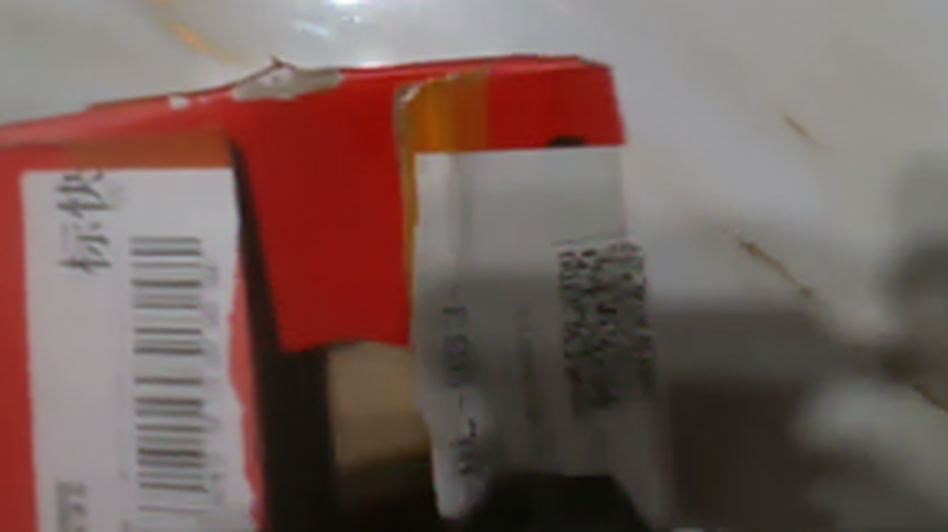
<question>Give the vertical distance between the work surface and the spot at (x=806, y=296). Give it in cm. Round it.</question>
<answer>0</answer>
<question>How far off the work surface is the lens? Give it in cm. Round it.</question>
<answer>39</answer>
